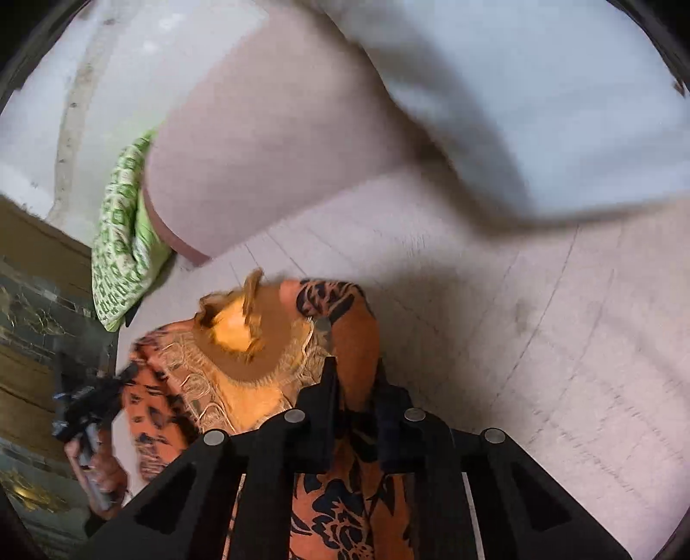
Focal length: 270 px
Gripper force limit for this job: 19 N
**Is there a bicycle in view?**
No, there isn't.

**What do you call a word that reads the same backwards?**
A word that reads the same backwards is called a palindrome.

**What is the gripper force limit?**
19 N

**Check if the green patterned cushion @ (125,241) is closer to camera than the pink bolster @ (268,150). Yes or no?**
No

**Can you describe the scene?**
An orange garment with dark floral patterns lies on a pale, lined surface, with several pillows or cushions behind it. Black gripper jaws reach in from the bottom, and a hand holding a dark device is visible at the left.

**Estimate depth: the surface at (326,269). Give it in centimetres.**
23.1cm

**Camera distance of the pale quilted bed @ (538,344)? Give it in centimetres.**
12.3cm

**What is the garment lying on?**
A pale, bed-like surface

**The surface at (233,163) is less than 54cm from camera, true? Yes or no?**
Yes

